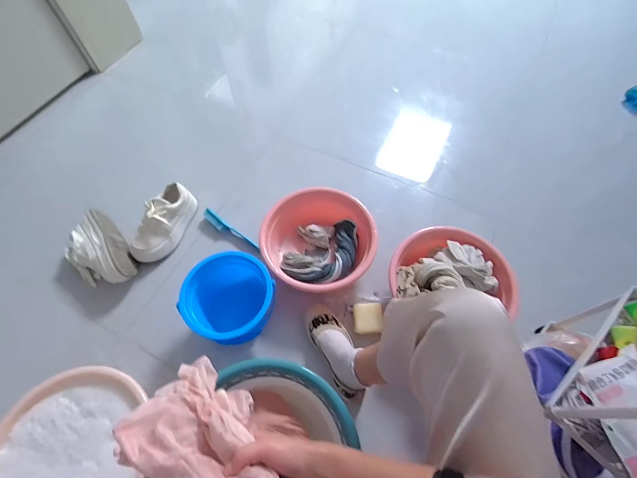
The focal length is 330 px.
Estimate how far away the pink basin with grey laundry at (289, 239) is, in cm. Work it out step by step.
Edge pixels: (258, 239), (378, 239)
Actual span parallel to the image plane ≈ 33.8 cm
Apparent span = 378 - 258 = 120 px
Depth = focal length · actual span / apparent span = 330 · 33.8 / 120 = 92.9 cm
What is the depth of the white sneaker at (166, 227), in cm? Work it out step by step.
Edge pixels: (183, 185), (141, 262)
Actual span parallel to the image plane ≈ 25.4 cm
Apparent span = √((183 - 141)² + (262 - 185)²) = 88 px
Depth = focal length · actual span / apparent span = 330 · 25.4 / 88 = 95.2 cm
